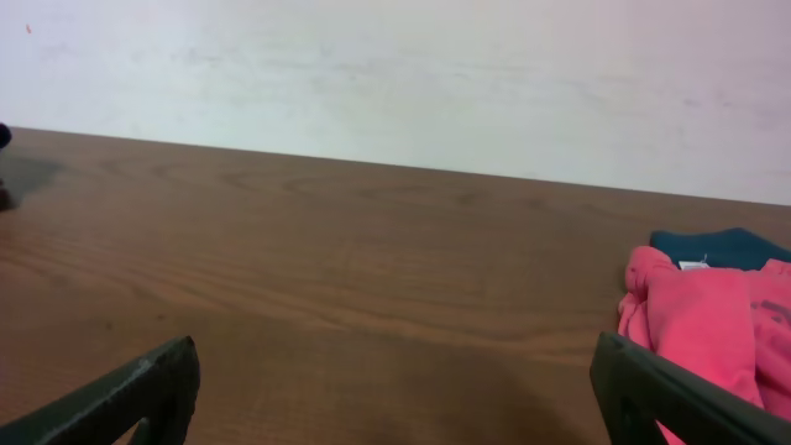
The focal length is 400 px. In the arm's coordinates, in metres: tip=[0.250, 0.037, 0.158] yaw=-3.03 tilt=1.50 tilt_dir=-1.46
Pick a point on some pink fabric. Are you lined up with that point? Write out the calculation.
Pink fabric: at (707, 315)
Where the gripper would land, going straight down: below the image
Offset right in the image ≈ 0.221 m
Offset up in the image ≈ 0.147 m
Image right, in the arm's axes = (cos(yaw), sin(yaw)) = (cos(-3.03), sin(-3.03)) = (-0.994, -0.111)
Image up, in the arm's axes = (-sin(yaw), cos(yaw)) = (0.111, -0.994)
Move = offset right × image right + offset up × image up = 0.221 × (-0.994, -0.111) + 0.147 × (0.111, -0.994) = (-0.203, -0.171) m
Target = tip + move = (0.250, 0.037) + (-0.203, -0.171) = (0.047, -0.134) m
Length of the move = √((-0.203)² + (-0.171)²) = 0.265 m
Lined up (within 0.02 m)? 0.265 ≥ 0.02, so no
